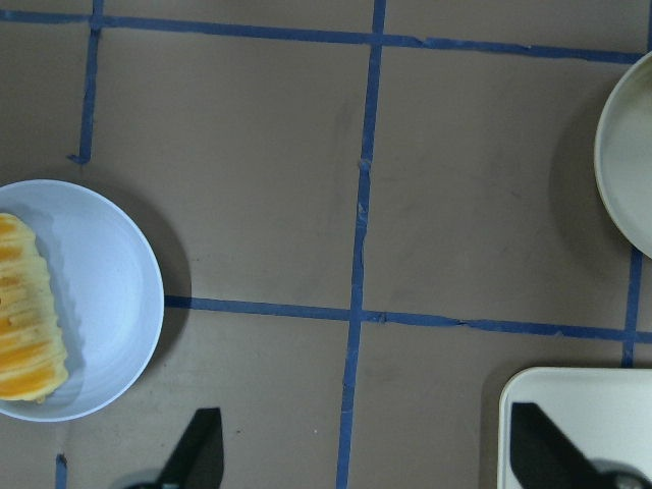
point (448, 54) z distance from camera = 0.406 metres
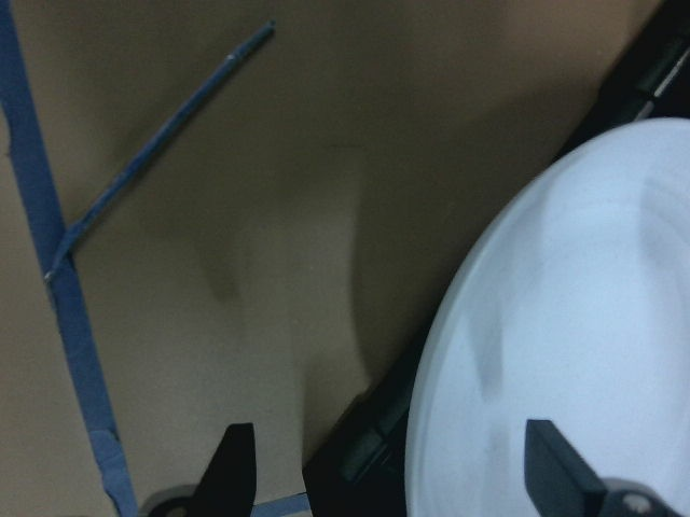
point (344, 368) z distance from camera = 0.201 metres
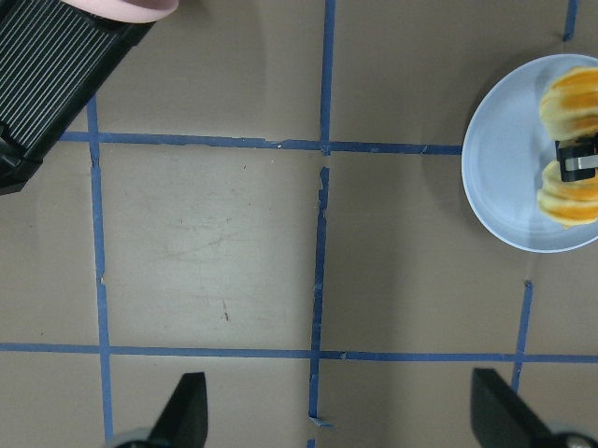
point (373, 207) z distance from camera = 0.470 metres
